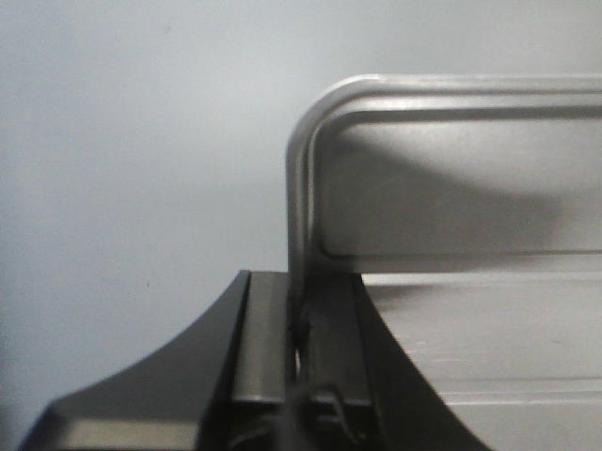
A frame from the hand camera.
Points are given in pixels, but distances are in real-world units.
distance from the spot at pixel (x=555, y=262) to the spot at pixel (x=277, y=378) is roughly 100 mm
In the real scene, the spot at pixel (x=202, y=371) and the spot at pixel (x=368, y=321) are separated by 38 mm, point to point.
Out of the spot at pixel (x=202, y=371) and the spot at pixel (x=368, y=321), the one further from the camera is the spot at pixel (x=368, y=321).
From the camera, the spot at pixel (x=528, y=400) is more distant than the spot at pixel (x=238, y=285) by 57 mm.
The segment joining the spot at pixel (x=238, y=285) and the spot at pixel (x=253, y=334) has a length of 21 mm.
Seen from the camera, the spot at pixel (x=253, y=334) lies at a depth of 95 mm.
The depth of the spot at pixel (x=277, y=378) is 83 mm.
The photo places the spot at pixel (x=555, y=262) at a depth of 139 mm.
